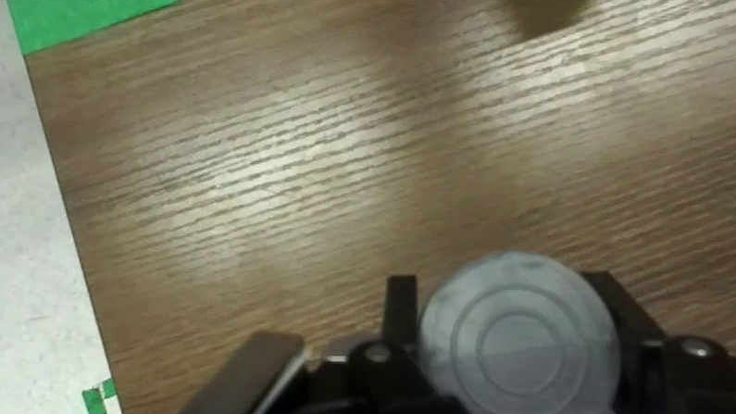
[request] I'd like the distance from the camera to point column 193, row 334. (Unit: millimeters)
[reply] About 220 millimeters
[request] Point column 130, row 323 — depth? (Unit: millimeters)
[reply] About 222 millimeters
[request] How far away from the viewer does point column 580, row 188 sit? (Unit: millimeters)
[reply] About 223 millimeters
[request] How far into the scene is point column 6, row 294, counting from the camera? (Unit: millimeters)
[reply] About 927 millimeters
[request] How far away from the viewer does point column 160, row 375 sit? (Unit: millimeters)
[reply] About 218 millimeters
